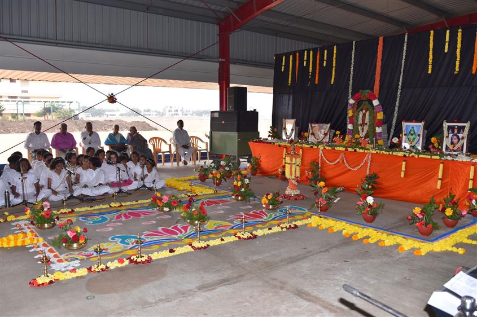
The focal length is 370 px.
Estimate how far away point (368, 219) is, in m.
5.875
